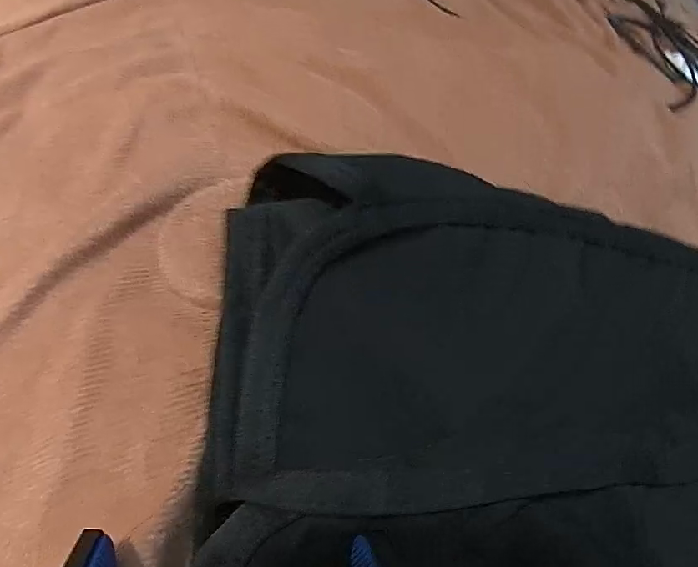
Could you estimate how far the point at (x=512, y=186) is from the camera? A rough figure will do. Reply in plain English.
The point at (x=512, y=186) appears at a camera distance of 19 cm.
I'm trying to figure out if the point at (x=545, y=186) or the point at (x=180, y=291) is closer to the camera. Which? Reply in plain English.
Of the point at (x=180, y=291) and the point at (x=545, y=186), the one nearer the lens is the point at (x=180, y=291).
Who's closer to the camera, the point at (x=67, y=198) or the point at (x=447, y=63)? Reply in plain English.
In the depth comparison of the point at (x=67, y=198) and the point at (x=447, y=63), the closer one is the point at (x=67, y=198).
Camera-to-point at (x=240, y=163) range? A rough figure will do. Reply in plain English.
The point at (x=240, y=163) lies at roughly 18 cm from the camera.
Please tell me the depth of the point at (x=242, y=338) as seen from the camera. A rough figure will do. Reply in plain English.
From the look of it, the point at (x=242, y=338) is 14 cm from the camera.
